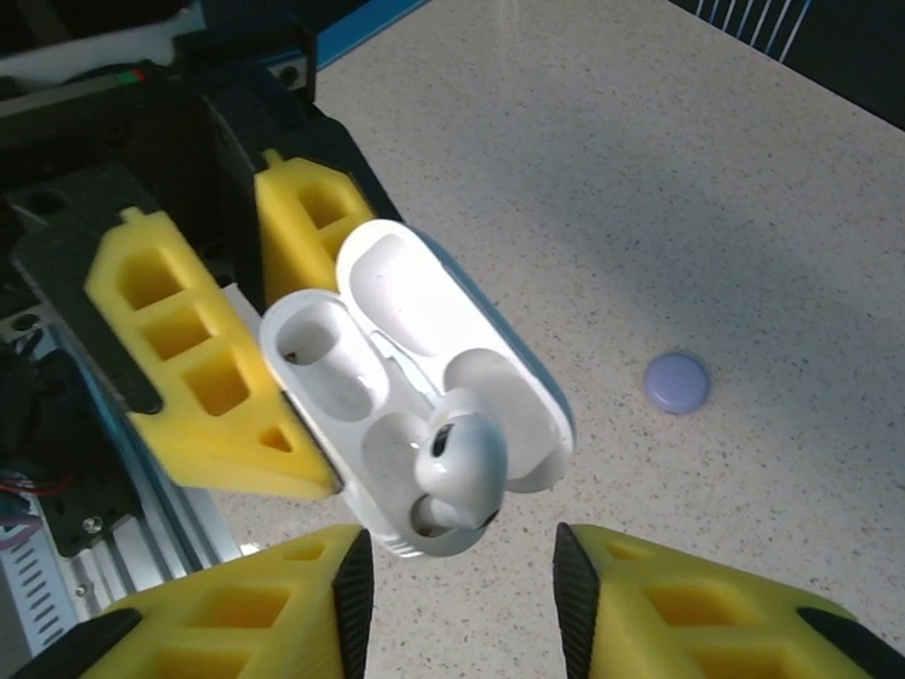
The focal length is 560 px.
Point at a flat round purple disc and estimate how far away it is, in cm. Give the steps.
Pixel: (678, 384)
Opposite edges: (645, 371), (709, 393)
Size in pixels = sqrt((709 - 645)^2 + (393 - 371)^2) = 68 px
True size: about 5.0 cm
Depth = focal length * true size / size in pixels = 560 * 5.0 / 68 = 41.2 cm
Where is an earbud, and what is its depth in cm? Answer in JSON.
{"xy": [465, 474], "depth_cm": 8.3}
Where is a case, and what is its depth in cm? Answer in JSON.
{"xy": [355, 374], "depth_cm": 11.1}
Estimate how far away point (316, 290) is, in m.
0.110
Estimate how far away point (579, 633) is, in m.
0.078
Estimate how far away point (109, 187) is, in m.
0.105
